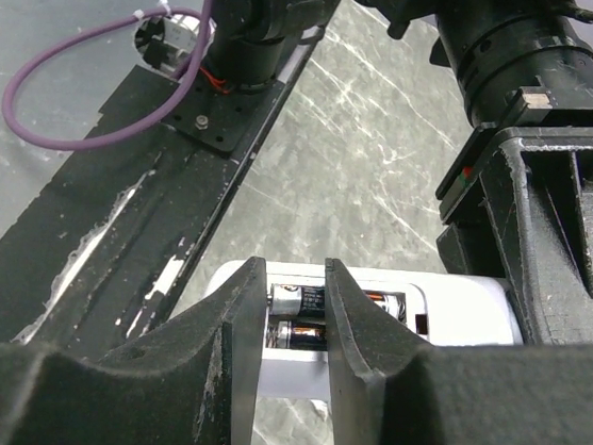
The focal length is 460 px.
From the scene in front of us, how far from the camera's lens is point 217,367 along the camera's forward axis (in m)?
0.077

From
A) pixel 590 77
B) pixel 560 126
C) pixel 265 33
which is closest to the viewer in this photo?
pixel 560 126

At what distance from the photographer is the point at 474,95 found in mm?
210

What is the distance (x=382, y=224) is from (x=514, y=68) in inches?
9.77

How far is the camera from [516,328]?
147mm

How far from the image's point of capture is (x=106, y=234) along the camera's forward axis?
0.346 m

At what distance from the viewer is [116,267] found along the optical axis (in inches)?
13.35

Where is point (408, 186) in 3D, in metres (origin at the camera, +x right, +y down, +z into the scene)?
(0.113, -0.036, 0.462)

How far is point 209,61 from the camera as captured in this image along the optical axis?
1.381 ft

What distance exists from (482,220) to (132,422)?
6.76 inches

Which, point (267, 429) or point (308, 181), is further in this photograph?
point (308, 181)

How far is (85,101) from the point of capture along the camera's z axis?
1.280 ft

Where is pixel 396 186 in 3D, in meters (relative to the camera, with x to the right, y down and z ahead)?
(0.100, -0.036, 0.457)

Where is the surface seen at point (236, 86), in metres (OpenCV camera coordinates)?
(-0.055, -0.127, 0.430)

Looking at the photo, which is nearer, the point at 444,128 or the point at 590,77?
the point at 590,77

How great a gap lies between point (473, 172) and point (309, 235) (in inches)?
9.36

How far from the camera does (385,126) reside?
1.614ft

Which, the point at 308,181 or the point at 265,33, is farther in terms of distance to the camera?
the point at 308,181

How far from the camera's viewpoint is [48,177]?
35.1 cm

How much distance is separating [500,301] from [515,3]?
141 millimetres

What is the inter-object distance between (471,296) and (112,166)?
30.6 centimetres

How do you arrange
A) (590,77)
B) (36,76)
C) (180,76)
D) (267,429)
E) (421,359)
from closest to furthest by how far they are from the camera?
(421,359)
(590,77)
(267,429)
(36,76)
(180,76)

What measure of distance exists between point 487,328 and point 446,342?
1.5cm
